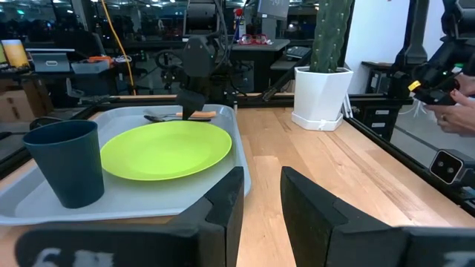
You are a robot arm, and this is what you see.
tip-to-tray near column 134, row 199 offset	left by 6.5in, then down by 6.0in, then forward by 7.9in
